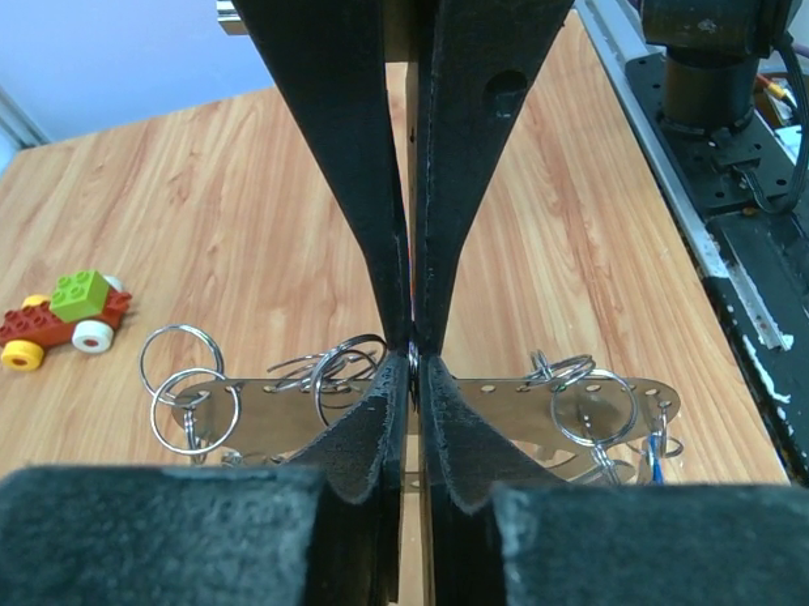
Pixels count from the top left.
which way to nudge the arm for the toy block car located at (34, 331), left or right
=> That's left.
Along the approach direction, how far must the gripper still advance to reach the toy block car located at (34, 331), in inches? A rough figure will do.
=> Approximately 7 in.
